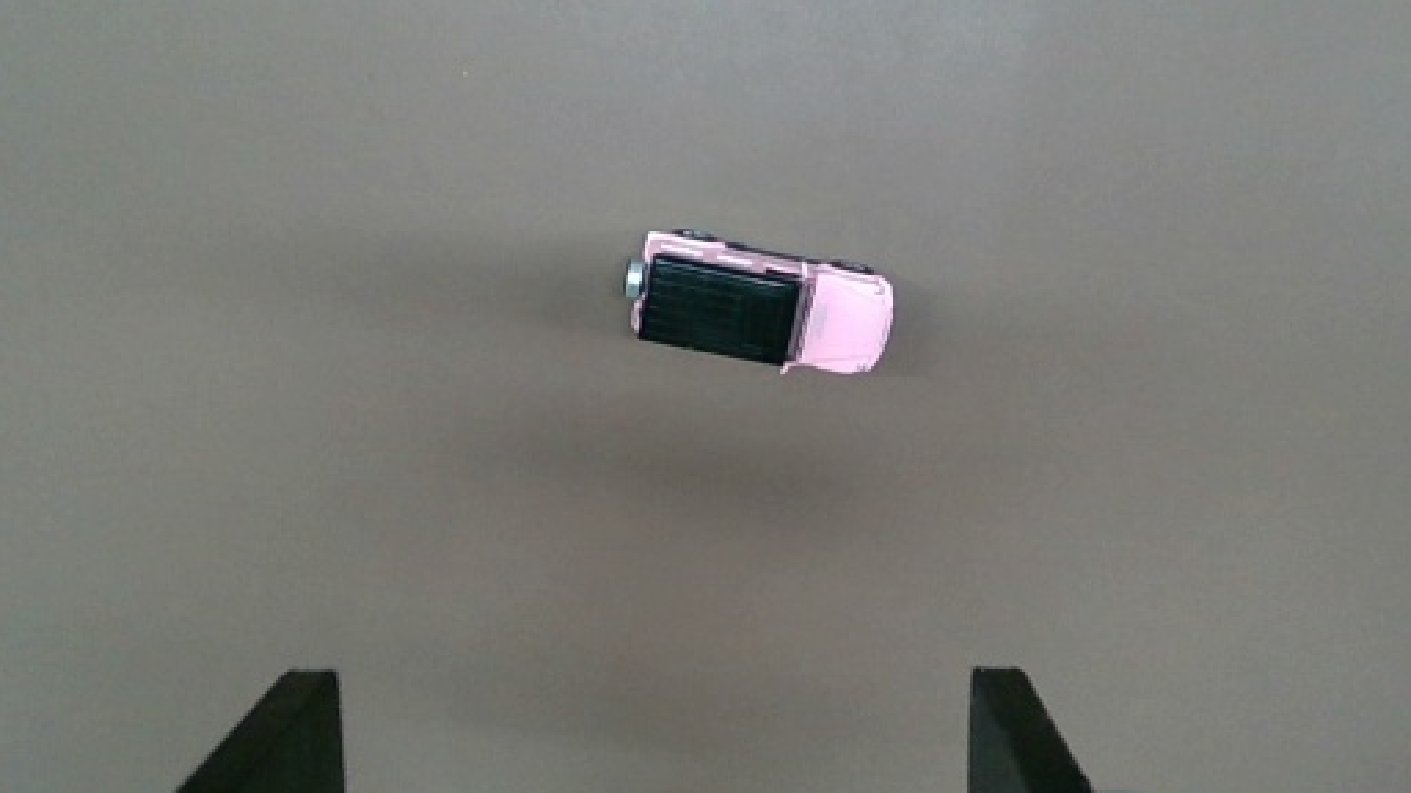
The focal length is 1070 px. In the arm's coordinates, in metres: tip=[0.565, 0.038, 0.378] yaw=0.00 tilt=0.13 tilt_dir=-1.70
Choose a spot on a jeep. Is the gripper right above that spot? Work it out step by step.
Jeep: pixel (759, 309)
Spot straight below the gripper: (715, 262)
Error right in the picture: about 0.020 m
Error up in the picture: about -0.022 m
Picture right, in the arm's axes = (cos(yaw), sin(yaw)) = (cos(0.00), sin(0.00)) = (1.000, 0.000)
Picture up, in the arm's axes = (-sin(yaw), cos(yaw)) = (0.000, 1.000)
Move = error right * picture right + error up * picture up = 0.020 * (1.000, 0.000) + (-0.022) * (0.000, 1.000) = (0.020, -0.022) m
Target = tip + move = (0.565, 0.038) + (0.020, -0.022) = (0.585, 0.016) m
Length of the move = sqrt(0.020^2 + (-0.022)^2) = 0.030 m
Lined up (within 0.02 m)? 0.030 >= 0.02, so no
